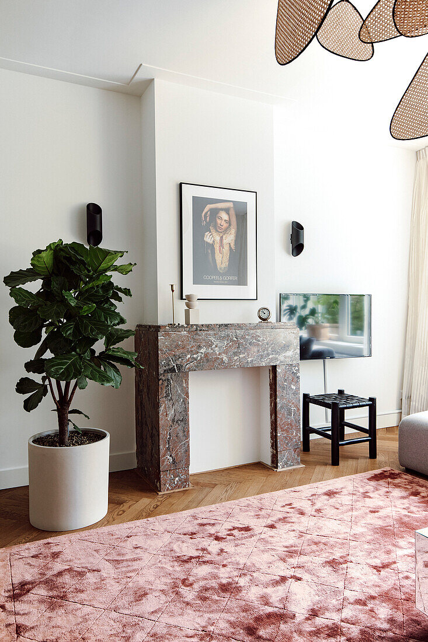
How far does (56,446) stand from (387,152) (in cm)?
420

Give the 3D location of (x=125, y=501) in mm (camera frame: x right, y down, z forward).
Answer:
(-567, 1151, 2814)

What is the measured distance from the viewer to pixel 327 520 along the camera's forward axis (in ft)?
8.15

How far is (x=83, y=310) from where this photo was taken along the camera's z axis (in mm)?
2373

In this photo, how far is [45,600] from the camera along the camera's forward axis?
1.81 metres

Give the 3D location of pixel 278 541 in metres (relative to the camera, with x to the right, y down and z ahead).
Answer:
(0.33, 1.14, 2.27)

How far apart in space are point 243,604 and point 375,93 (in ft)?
11.5

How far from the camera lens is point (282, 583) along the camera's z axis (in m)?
1.90

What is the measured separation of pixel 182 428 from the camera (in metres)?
2.98

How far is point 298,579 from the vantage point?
1933 millimetres

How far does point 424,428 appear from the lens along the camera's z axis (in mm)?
3158

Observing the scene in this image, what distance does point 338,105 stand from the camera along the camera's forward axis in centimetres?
363

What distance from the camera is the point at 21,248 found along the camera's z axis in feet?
10.1

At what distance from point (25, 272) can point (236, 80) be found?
6.66ft

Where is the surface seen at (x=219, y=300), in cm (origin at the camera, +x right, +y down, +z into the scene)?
(4, -16, 339)

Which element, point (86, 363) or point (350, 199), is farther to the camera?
point (350, 199)

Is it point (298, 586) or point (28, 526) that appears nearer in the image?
point (298, 586)

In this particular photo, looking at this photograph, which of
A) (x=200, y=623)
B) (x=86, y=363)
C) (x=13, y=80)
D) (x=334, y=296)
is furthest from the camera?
(x=334, y=296)

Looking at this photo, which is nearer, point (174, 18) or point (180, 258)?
point (174, 18)

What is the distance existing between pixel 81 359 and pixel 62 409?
0.41 metres

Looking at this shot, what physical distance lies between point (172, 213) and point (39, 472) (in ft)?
6.29

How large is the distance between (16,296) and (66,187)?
115 centimetres

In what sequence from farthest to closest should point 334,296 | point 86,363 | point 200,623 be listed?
point 334,296
point 86,363
point 200,623
